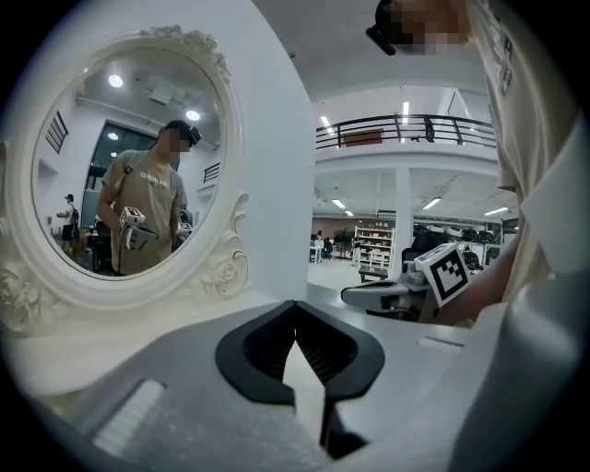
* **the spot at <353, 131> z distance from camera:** 2830 millimetres
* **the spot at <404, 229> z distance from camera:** 2194 millimetres
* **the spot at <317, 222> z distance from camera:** 5130 millimetres
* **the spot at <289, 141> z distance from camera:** 646 millimetres
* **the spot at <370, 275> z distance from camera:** 3158 millimetres
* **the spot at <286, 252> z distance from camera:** 699 millimetres
